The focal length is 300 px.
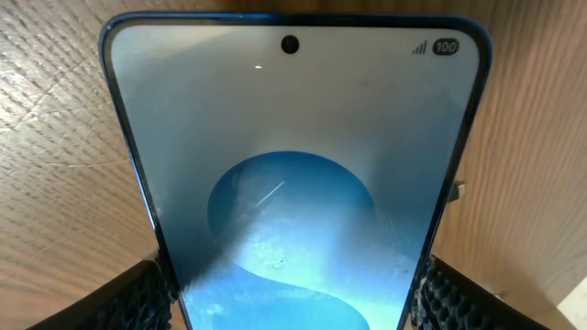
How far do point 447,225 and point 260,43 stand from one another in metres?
0.245

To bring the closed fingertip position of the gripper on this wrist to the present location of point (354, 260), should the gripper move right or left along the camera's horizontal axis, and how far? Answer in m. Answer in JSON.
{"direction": "right", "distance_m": 0.018}

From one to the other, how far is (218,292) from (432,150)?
3.05 inches

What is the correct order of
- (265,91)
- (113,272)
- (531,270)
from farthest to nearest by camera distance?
(531,270) → (113,272) → (265,91)

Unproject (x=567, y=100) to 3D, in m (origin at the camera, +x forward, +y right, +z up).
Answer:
(0.176, 0.162, 0.039)

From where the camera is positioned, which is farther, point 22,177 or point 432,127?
point 22,177

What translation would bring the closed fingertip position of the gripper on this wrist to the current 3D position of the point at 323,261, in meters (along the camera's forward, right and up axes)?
(-0.008, 0.009, 0.006)

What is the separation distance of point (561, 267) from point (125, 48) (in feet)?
2.129

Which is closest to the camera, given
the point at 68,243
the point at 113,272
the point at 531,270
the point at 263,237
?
the point at 263,237

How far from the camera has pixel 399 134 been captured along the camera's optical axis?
66 mm

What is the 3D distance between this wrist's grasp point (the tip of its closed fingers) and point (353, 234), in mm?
26

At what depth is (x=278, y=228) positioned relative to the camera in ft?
0.267

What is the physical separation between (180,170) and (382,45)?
0.178 ft

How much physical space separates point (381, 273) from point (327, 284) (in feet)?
0.054

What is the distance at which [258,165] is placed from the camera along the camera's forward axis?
2.84 inches

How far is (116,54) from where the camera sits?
0.201ft

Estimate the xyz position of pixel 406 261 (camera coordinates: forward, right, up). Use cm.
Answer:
(8.5, 3.2, -2.8)

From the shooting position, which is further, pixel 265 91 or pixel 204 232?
pixel 204 232

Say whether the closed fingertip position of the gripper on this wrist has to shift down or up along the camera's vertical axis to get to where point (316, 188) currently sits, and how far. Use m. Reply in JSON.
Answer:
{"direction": "up", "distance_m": 0.028}

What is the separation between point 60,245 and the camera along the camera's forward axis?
0.472 feet

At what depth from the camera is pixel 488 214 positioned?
0.843ft

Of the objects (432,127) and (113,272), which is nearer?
(432,127)

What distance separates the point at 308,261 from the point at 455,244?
0.249 m

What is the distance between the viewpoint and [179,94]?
0.211 feet

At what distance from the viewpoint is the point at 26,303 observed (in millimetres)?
167

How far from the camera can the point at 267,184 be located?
7.5 centimetres

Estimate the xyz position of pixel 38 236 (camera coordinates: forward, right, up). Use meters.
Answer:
(0.137, -0.120, -0.033)
